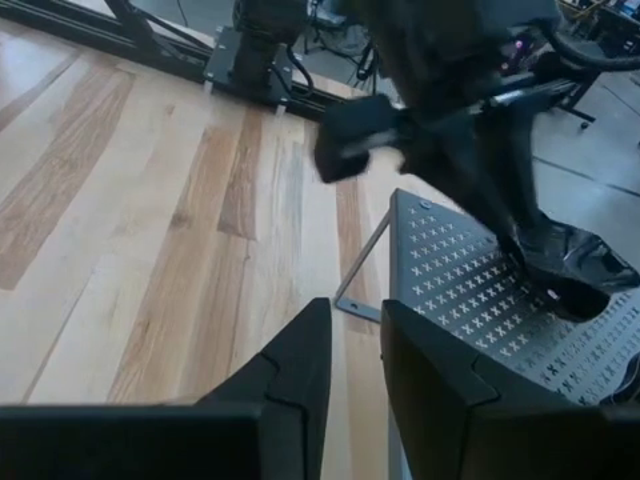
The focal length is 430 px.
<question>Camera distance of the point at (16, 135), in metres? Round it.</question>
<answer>Looks like 0.42 m.</answer>
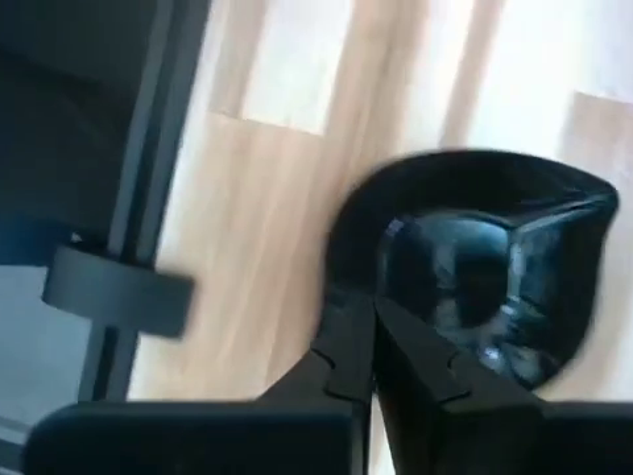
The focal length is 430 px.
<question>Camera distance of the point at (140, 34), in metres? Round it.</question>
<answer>Looks like 0.17 m.</answer>
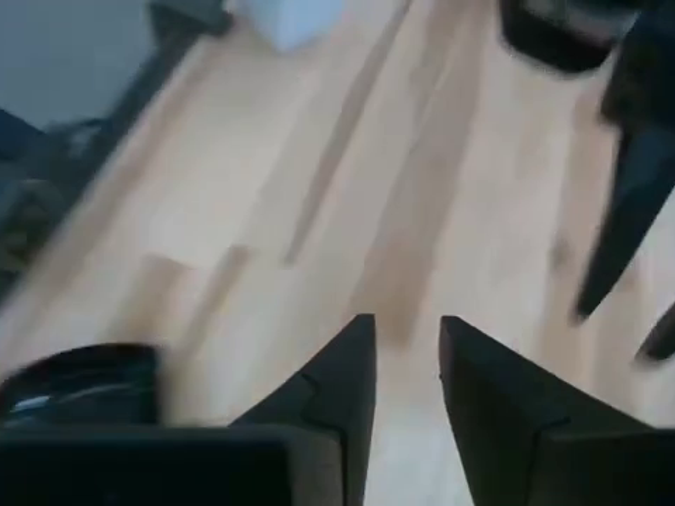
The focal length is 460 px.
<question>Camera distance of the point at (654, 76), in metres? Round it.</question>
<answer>Looks like 0.12 m.</answer>
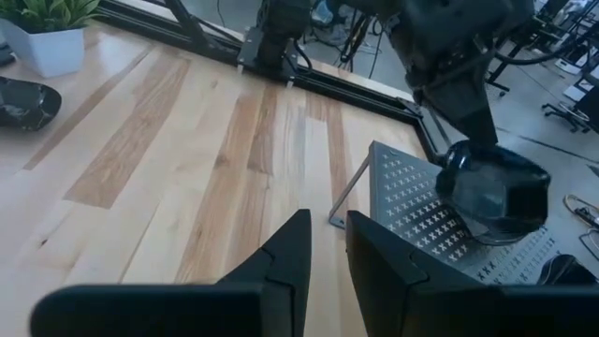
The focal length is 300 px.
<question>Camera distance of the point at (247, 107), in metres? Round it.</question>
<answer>Looks like 0.55 m.</answer>
